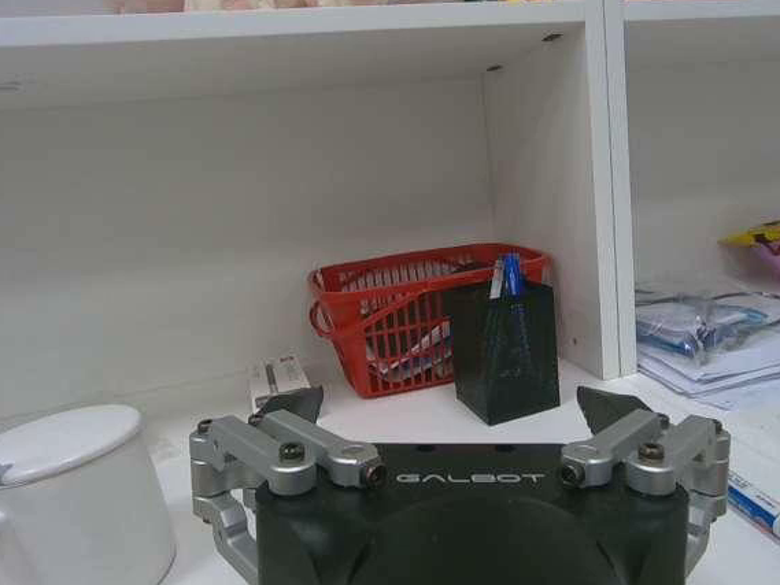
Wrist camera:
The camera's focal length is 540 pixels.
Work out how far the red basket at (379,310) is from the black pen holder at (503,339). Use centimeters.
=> 12.2cm
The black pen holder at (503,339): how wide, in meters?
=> 0.092m
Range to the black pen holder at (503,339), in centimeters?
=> 44.9cm
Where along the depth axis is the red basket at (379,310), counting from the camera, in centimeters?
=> 50.0cm
